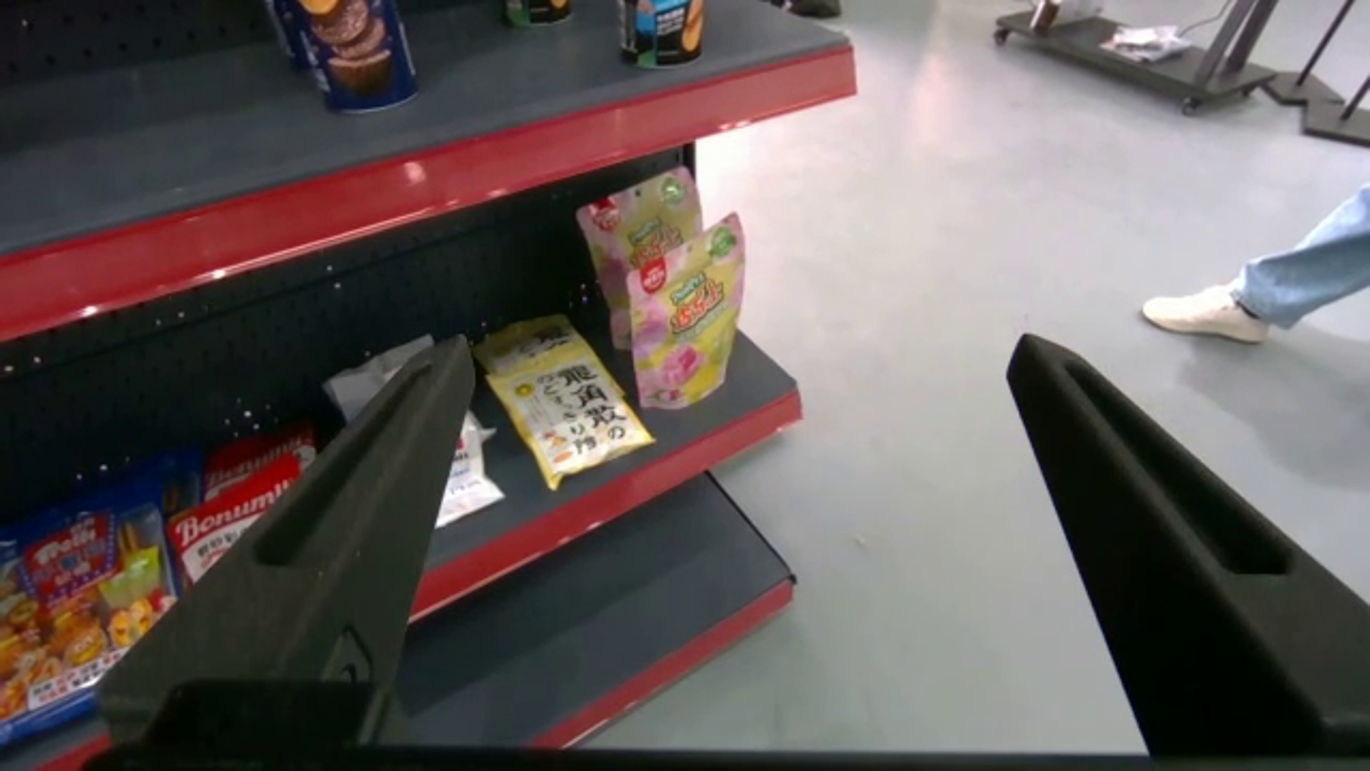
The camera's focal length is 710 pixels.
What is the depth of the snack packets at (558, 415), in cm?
84.9
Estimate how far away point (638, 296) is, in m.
0.710
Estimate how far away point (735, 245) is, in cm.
77.5
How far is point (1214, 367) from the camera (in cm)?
157.0
